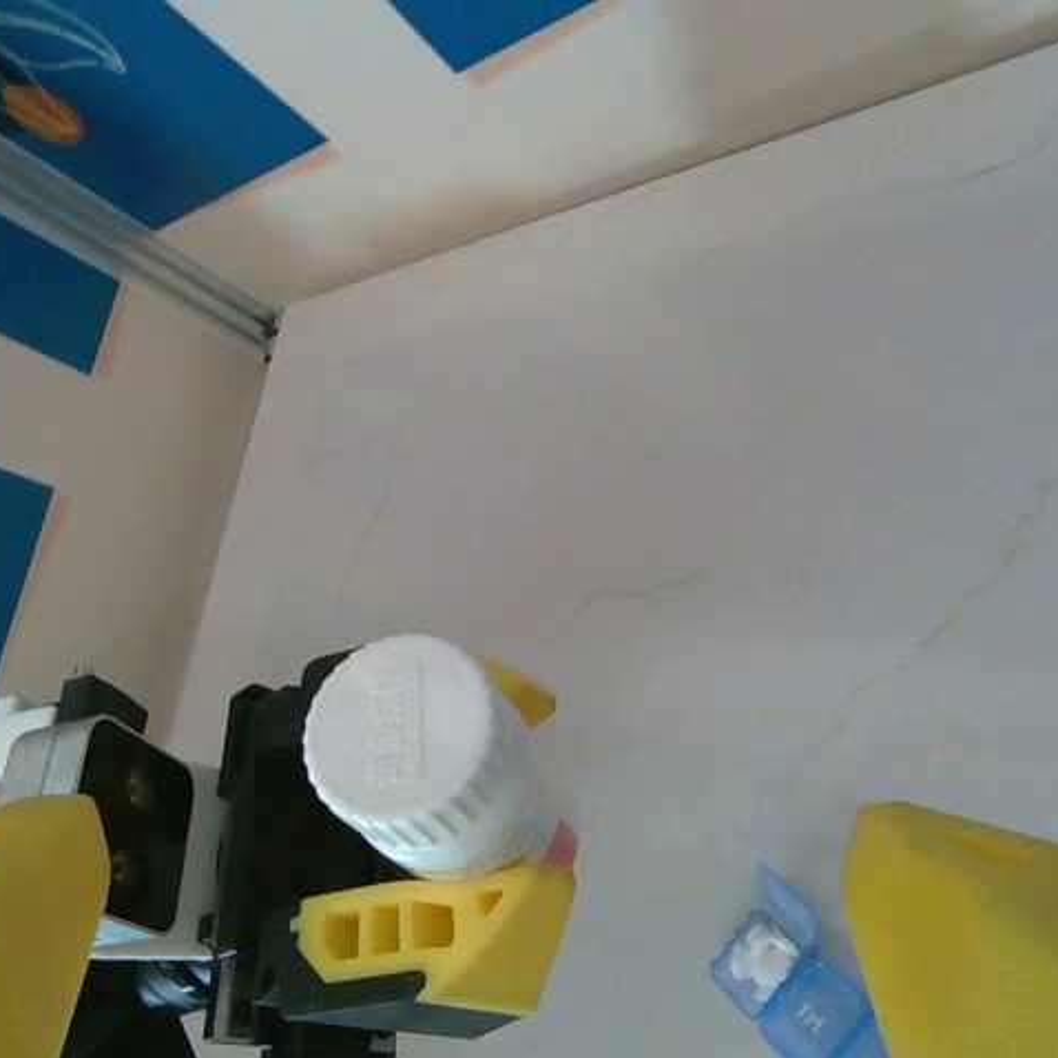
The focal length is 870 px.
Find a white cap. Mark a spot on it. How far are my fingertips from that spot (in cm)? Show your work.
Where the fingertips would meet: at (475, 842), depth ≈ 9.4 cm
White cap: at (419, 758), depth ≈ 16.6 cm
Ahead = object depth − fingertip depth = 16.6 − 9.4 = 7.2 cm
Right of the fingertips ≈ -1.0 cm
Down from the fingertips ≈ 1.0 cm
Total distance = √(ahead² + right² + down²) = √(7.2² + (-1.0)² + 1.0²) = 7.3 cm
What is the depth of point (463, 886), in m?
0.190
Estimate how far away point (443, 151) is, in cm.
62.3
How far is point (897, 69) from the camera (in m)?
0.487
